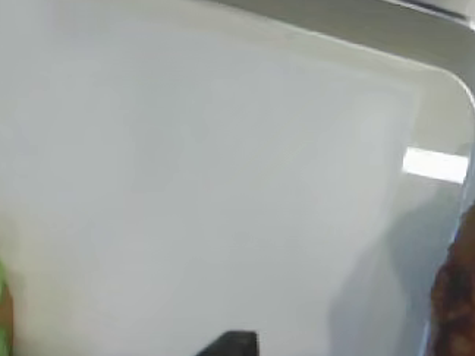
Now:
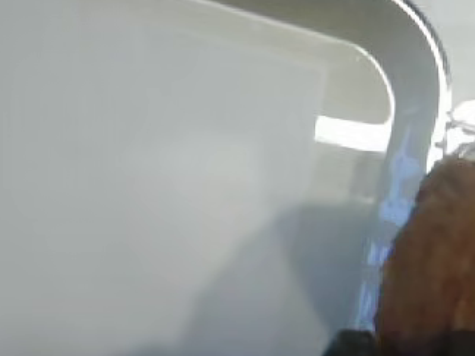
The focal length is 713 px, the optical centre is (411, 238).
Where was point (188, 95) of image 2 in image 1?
[308, 112]
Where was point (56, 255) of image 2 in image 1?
[201, 237]
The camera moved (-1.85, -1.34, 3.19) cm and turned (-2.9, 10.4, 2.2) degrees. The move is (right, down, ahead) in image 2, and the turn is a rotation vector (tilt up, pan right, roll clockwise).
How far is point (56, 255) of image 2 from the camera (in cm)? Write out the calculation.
Same point in image 1: (201, 237)
Lens distortion: small
Corrected for the turn = (201, 237) rotated by (2.9, -10.4, -2.2) degrees = (50, 211)
Disparity in y = 211 - 255 = -44 px
Pixels from centre = 211 - 238 = -27 px
Depth = (focal length * move down - pixels from centre * move ahead) / disparity = (713 * (-1.34) - (-27) * 3.19) / (-44) = (-955.42 - (-86.13)) / (-44) = -869.29 / (-44) = 19.8 cm
